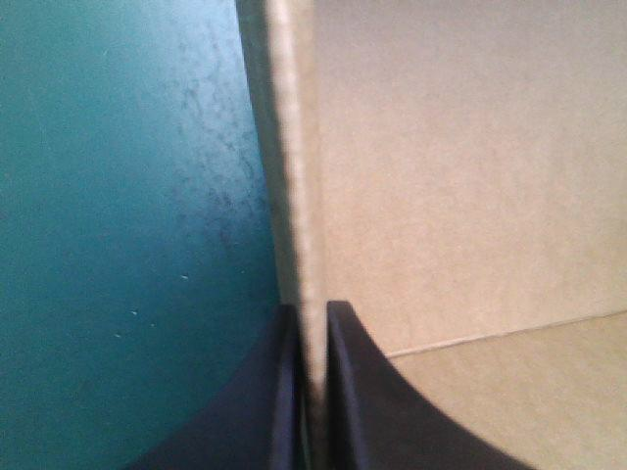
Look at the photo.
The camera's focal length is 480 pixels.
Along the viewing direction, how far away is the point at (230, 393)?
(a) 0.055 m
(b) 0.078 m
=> (b)
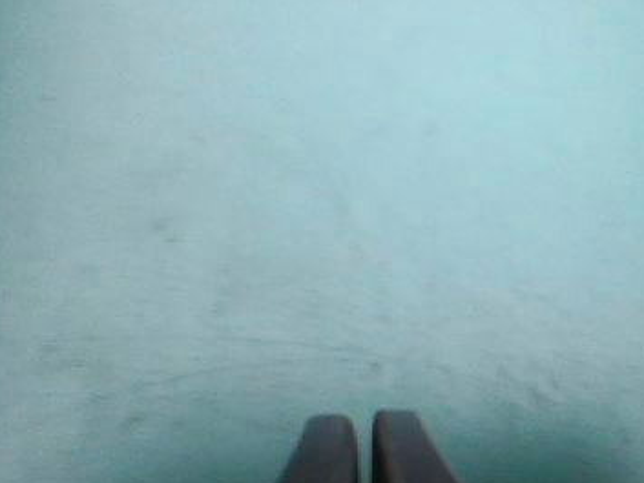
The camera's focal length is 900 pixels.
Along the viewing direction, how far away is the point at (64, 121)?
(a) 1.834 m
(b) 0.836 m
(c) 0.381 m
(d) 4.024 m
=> (c)
